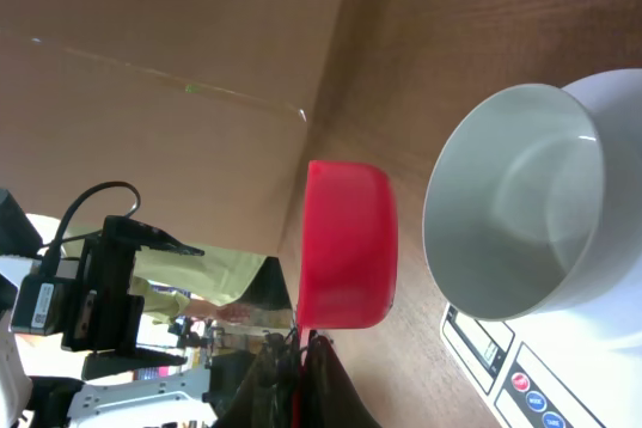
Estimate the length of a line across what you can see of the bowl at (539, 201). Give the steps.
Real size ~ 11.4 cm
Edges: (446, 145), (613, 285)
Apparent size = sqrt((613 - 446)**2 + (285 - 145)**2) = 218 px
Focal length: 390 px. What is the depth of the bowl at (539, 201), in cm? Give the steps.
Distance = focal length * real size / apparent size = 390 * 11.4 / 218 = 20.4 cm
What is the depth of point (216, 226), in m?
1.049
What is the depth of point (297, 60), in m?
0.929
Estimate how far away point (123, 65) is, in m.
0.878
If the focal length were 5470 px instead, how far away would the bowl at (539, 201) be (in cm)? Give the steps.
Distance = focal length * real size / apparent size = 5470 * 11.4 / 218 = 286.0 cm
